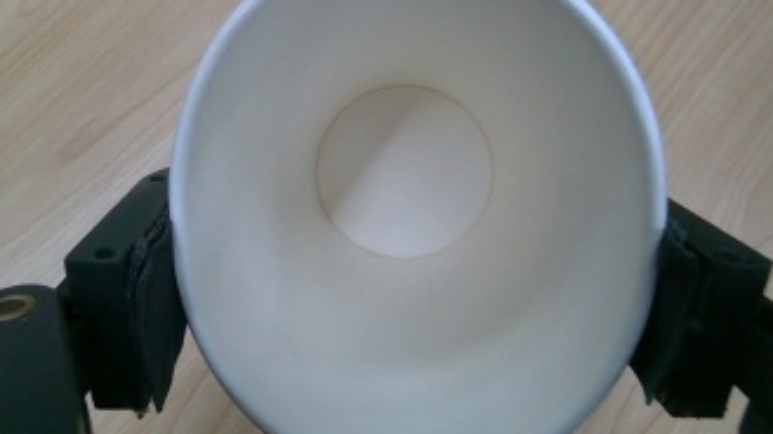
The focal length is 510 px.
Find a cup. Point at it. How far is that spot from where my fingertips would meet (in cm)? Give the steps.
Where the fingertips would meet: pixel (378, 197), depth ~ 11.2 cm
Cup: pixel (408, 213), depth ~ 14.2 cm
Ahead = object depth - fingertip depth = 14.2 - 11.2 = 3.0 cm
Right of the fingertips ~ 1.1 cm
Down from the fingertips ~ 0.5 cm
Distance = sqrt(ahead**2 + right**2 + down**2) = sqrt(3.0**2 + 1.1**2 + 0.5**2) = 3.2 cm
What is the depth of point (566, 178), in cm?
9.5
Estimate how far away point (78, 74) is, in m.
0.20
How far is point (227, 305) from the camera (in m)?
0.09
